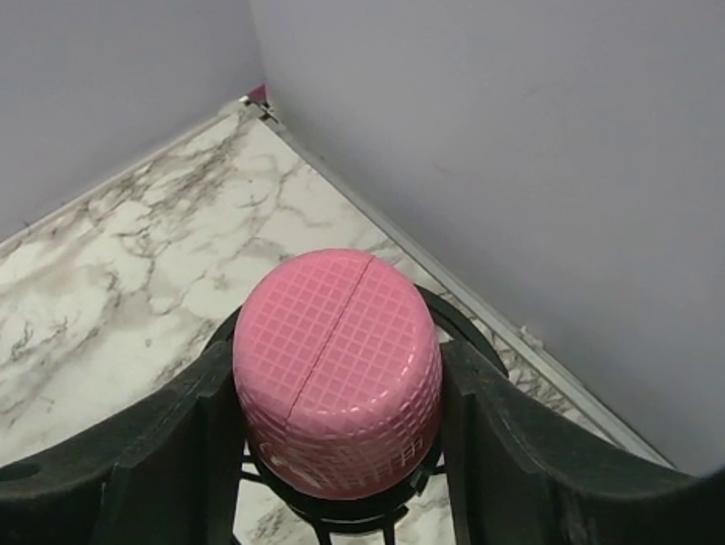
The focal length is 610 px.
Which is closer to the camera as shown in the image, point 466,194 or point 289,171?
point 466,194

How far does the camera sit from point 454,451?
123 mm

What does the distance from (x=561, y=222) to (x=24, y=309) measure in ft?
1.462

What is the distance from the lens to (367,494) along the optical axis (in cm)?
12.5

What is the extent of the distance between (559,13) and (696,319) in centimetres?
20.9

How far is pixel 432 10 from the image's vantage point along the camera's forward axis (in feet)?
1.339

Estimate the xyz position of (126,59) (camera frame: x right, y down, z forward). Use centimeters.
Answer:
(-20.7, -18.7, 53.7)

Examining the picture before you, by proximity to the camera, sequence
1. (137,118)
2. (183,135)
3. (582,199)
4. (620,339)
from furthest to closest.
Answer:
(183,135) > (137,118) > (620,339) > (582,199)

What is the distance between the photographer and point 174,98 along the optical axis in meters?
0.602

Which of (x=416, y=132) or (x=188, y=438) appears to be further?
(x=416, y=132)

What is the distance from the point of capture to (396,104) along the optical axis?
504 millimetres

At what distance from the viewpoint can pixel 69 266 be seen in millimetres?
544

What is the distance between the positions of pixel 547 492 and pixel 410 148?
47.4 cm

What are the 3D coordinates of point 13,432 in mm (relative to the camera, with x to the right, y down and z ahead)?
(-268, 123, 466)

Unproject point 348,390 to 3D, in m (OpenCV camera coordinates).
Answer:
(-0.002, 0.020, 0.106)

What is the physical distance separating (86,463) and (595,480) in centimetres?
6.2

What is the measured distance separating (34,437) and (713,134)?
1.634 ft

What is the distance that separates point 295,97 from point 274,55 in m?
0.046

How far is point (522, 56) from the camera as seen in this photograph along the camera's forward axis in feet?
1.221

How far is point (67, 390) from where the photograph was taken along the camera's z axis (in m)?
0.484

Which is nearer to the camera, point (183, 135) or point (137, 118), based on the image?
point (137, 118)

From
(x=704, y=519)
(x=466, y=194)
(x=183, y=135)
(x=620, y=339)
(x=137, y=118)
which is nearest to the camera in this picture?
(x=704, y=519)

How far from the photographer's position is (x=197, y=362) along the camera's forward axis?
12.6cm
